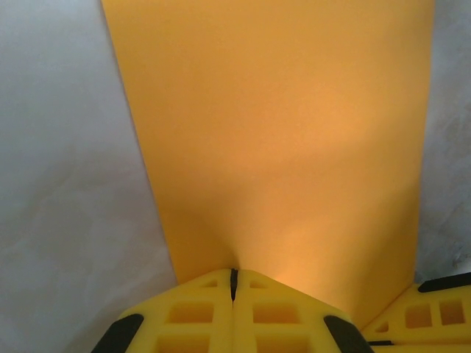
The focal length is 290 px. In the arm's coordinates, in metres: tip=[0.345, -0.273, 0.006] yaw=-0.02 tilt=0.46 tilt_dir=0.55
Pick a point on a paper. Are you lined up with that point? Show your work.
Paper: at (280, 132)
Spot straight below the gripper: (233, 284)
Offset right in the image ≈ 0.012 m
Offset up in the image ≈ 0.049 m
Image right, in the arm's axes = (cos(yaw), sin(yaw)) = (cos(-0.02), sin(-0.02)) = (1.000, -0.020)
Image up, in the arm's axes = (-sin(yaw), cos(yaw)) = (0.020, 1.000)
Move = offset right × image right + offset up × image up = 0.012 × (1.000, -0.020) + 0.049 × (0.020, 1.000) = (0.013, 0.049) m
Target = tip + move = (0.345, -0.273) + (0.013, 0.049) = (0.358, -0.224) m
Distance to move = √(0.013² + 0.049²) = 0.051 m
Lined up (within 0.02 m)? 0.051 ≥ 0.02, so no
